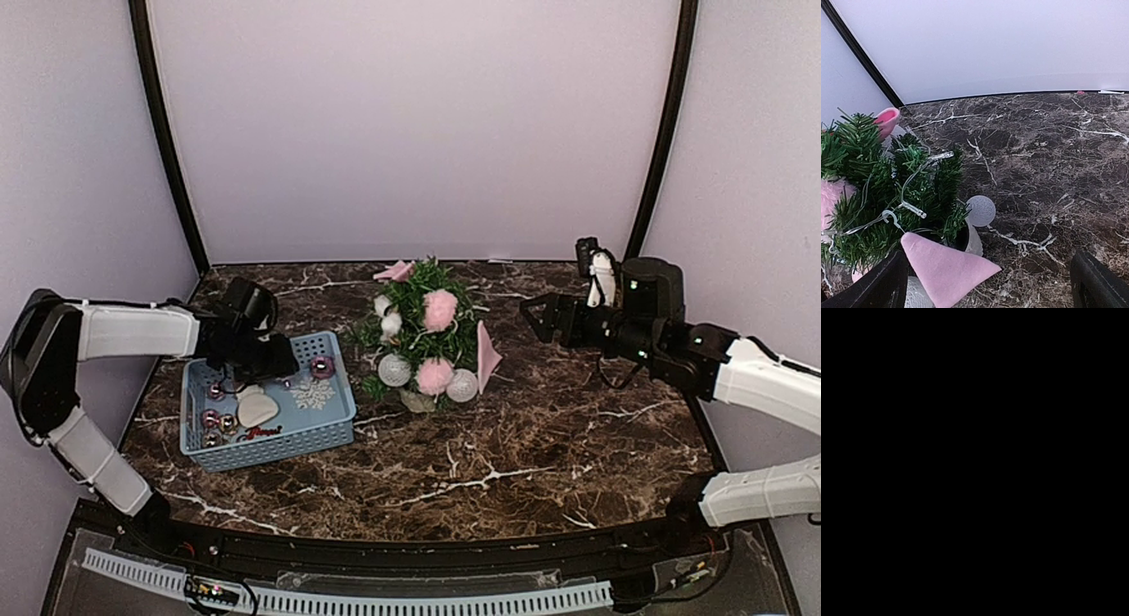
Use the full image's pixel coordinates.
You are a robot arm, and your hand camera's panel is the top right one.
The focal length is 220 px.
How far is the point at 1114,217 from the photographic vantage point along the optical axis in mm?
274

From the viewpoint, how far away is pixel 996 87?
2.091 ft

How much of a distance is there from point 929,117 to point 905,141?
479 mm

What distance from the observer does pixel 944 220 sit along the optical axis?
238 mm

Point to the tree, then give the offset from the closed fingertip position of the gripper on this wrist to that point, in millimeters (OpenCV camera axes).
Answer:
[927, 174], offset (-51, -33, 108)

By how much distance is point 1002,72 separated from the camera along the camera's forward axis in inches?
22.81

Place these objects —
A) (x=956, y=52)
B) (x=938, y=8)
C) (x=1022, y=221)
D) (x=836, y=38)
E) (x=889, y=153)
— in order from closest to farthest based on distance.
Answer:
(x=889, y=153)
(x=1022, y=221)
(x=938, y=8)
(x=956, y=52)
(x=836, y=38)

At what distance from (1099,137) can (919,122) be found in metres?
0.541

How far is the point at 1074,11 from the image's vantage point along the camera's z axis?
1.179 feet

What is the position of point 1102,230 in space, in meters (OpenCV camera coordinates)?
(0.186, 0.112, 0.272)

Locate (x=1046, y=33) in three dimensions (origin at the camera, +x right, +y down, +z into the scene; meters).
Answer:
(0.158, -0.277, 0.432)

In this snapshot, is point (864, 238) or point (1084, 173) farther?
point (1084, 173)

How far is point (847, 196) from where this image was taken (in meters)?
0.157

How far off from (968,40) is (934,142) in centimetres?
29.6

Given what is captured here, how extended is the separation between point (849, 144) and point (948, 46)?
0.503 m

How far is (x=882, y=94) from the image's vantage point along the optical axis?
86.8 centimetres

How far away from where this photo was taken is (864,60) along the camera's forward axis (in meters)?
0.757

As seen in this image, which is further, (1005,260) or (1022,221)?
(1022,221)
